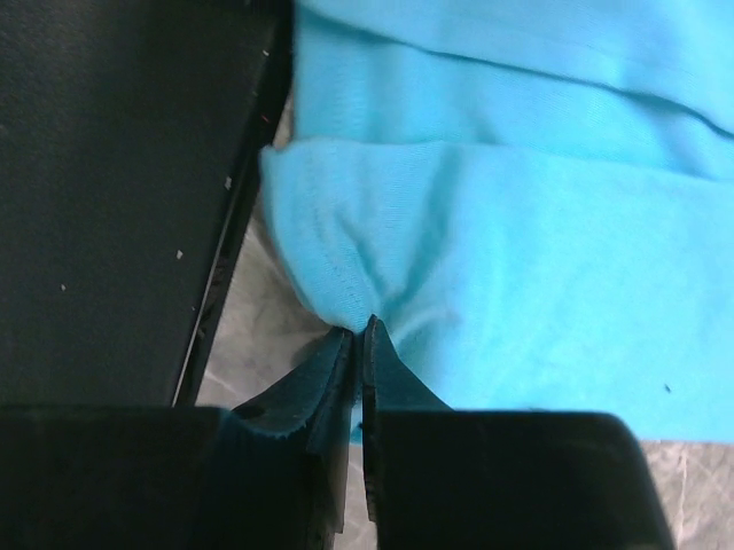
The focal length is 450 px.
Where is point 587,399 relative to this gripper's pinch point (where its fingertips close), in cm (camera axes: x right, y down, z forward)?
(8.8, 3.1, 2.5)

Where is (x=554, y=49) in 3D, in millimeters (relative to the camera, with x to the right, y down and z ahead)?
(51, -64, 129)

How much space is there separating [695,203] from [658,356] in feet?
0.198

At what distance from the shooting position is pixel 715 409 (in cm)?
18.6

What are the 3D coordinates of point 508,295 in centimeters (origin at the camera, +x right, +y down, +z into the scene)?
(4.5, 0.8, 15.2)

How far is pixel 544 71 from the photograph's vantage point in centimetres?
13.0

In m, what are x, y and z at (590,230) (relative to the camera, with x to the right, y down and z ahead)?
(0.072, -0.014, 0.151)

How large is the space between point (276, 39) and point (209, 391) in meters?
0.115

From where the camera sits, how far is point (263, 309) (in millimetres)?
149

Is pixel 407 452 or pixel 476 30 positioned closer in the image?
pixel 407 452

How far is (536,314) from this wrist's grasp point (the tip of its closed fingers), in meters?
0.062

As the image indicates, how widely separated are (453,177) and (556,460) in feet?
0.373

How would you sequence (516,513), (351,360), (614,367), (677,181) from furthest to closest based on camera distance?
(614,367)
(677,181)
(351,360)
(516,513)

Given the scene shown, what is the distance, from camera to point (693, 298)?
6.57 inches

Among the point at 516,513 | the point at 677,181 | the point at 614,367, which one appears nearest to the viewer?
the point at 516,513

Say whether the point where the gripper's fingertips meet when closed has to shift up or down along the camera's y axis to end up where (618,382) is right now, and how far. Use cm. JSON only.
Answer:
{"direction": "down", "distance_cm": 2.4}

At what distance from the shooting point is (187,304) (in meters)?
0.143

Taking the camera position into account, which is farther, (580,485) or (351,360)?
(351,360)

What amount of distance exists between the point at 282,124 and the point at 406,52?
40 millimetres

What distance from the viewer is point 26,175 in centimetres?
12.1

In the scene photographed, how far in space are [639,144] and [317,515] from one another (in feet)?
0.473

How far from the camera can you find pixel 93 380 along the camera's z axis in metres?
0.148

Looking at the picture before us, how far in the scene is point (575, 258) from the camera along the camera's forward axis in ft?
0.502

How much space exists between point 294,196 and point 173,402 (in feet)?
0.281

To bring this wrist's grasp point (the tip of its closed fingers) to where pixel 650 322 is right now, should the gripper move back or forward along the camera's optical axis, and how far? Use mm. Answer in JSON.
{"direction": "forward", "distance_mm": 19}

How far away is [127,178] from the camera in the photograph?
0.126m

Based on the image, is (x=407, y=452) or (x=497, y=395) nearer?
(x=407, y=452)
